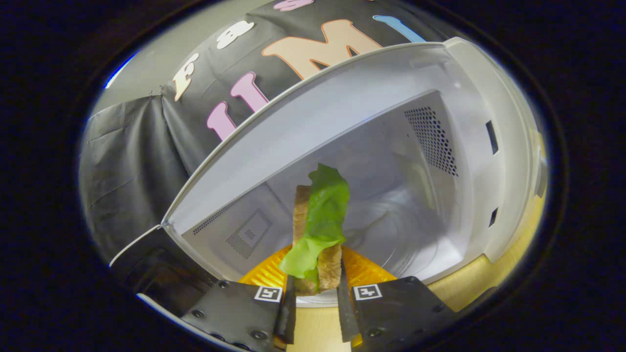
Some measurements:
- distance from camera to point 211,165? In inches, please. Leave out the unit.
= 3.0
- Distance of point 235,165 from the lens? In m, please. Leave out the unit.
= 0.075
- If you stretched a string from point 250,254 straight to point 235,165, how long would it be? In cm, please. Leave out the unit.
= 21.1
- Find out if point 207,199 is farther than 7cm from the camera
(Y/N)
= Y
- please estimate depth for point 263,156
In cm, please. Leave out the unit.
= 7.1
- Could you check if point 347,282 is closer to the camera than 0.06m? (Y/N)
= N
